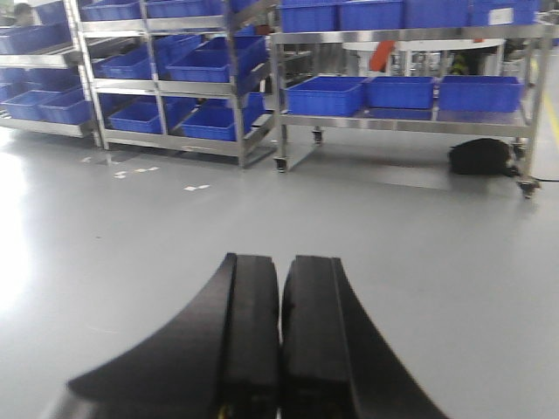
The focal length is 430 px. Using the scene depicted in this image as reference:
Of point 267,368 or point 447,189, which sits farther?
point 447,189

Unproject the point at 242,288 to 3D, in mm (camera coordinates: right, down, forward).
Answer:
(-6, 24, 105)

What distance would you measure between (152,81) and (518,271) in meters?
2.415

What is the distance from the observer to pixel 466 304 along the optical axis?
4.956ft

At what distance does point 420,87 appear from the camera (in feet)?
8.355

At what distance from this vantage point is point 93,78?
3.186 metres

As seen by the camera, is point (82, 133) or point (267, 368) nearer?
point (267, 368)

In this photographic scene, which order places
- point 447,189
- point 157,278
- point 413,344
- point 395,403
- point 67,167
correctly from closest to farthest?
1. point 395,403
2. point 413,344
3. point 157,278
4. point 447,189
5. point 67,167

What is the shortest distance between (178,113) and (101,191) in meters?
0.906

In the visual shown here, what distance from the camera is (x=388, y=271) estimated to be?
171.8cm

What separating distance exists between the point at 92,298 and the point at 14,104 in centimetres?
262.7

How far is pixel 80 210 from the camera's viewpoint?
2381 mm

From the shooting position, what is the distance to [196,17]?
2.665 metres

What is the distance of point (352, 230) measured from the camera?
2.034 m

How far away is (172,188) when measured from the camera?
261.0 centimetres

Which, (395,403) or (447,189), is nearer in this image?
(395,403)

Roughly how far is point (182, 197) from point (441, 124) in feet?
4.864

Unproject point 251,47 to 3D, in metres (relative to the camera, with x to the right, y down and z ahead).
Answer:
(-0.116, -0.970, 2.937)

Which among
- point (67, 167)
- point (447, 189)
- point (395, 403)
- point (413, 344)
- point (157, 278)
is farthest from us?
point (67, 167)

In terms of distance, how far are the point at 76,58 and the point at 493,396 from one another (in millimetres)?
3253

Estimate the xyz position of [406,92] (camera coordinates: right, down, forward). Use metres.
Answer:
(0.824, -0.588, 2.591)

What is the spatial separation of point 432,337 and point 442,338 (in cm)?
2.8

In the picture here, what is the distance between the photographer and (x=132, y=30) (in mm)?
2890
